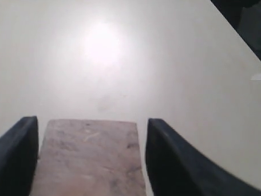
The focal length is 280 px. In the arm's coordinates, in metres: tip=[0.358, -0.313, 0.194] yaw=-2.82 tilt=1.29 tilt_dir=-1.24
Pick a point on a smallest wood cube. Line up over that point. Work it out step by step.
Smallest wood cube: at (91, 164)
Where the gripper would land: (96, 138)
Error right in the image: about -0.002 m
Error up in the image: about -0.018 m
Image right, in the arm's axes = (cos(yaw), sin(yaw)) = (cos(-2.82), sin(-2.82)) = (-0.949, -0.316)
Image up, in the arm's axes = (-sin(yaw), cos(yaw)) = (0.316, -0.949)
Move = error right * image right + error up * image up = -0.002 * (-0.949, -0.316) + (-0.018) * (0.316, -0.949) = (-0.004, 0.018) m
Goal = tip + move = (0.358, -0.313) + (-0.004, 0.018) = (0.354, -0.295) m
Length of the move = sqrt((-0.004)^2 + 0.018^2) = 0.018 m
Lined up already (within 0.02 m)? 0.018 < 0.02, so yes
